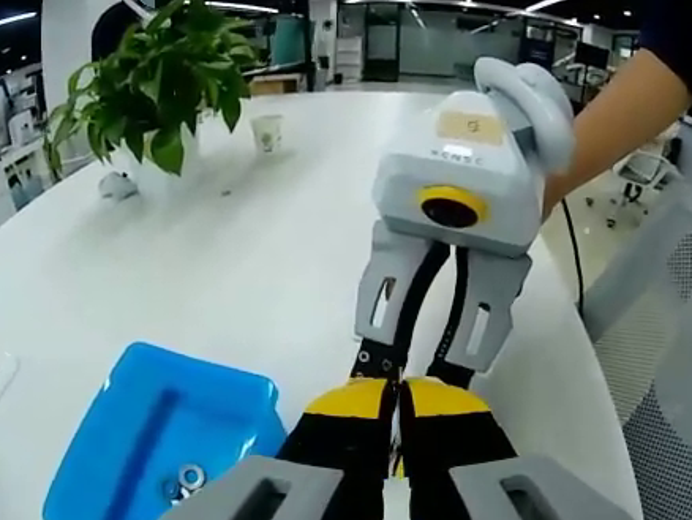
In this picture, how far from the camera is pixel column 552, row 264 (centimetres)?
33.2 centimetres
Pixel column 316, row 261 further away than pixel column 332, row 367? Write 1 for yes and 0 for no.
1
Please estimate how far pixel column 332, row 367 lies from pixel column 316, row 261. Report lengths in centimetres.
14.3 centimetres
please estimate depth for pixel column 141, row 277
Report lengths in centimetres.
35.4 centimetres
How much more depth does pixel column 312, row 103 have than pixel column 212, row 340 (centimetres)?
95.7 centimetres
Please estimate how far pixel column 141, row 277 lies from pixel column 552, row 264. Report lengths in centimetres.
49.0 centimetres
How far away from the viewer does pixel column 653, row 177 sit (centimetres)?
129.9 centimetres
